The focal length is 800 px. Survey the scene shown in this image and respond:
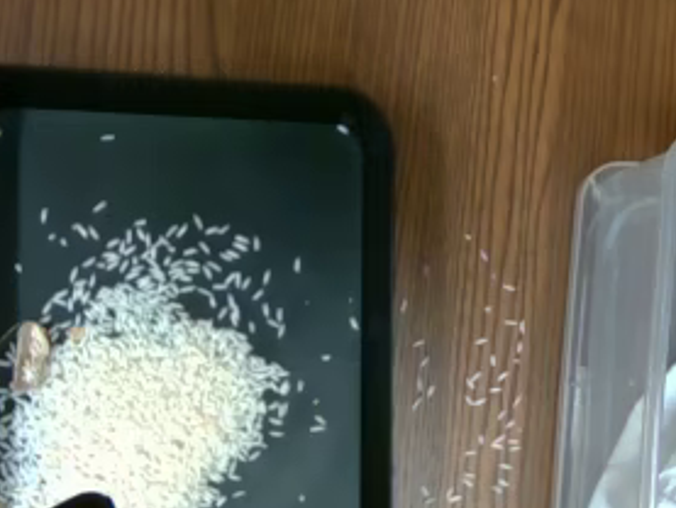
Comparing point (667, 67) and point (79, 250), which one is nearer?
point (79, 250)

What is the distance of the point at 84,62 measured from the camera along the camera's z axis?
15.23 inches

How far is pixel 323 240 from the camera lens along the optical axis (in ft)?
1.286

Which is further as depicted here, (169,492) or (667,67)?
(667,67)

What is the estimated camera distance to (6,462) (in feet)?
1.240

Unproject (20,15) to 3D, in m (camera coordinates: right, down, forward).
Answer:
(-0.136, -0.105, 0.385)

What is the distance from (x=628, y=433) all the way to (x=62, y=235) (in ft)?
0.912

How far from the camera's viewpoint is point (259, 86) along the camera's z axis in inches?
15.25

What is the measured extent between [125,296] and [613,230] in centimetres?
23.9

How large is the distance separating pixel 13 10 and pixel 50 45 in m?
0.020

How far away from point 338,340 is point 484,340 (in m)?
0.074

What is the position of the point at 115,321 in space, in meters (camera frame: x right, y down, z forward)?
(-0.096, 0.030, 0.383)

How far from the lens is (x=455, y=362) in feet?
1.308

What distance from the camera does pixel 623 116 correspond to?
40.9 cm

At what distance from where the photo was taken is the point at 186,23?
391mm

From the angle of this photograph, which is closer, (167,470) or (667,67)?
(167,470)

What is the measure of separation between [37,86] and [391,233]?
167 mm

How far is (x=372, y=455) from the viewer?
15.39 inches

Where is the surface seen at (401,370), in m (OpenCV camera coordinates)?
(0.033, 0.058, 0.396)

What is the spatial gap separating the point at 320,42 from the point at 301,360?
0.154 m

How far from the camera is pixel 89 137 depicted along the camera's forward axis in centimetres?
38.5
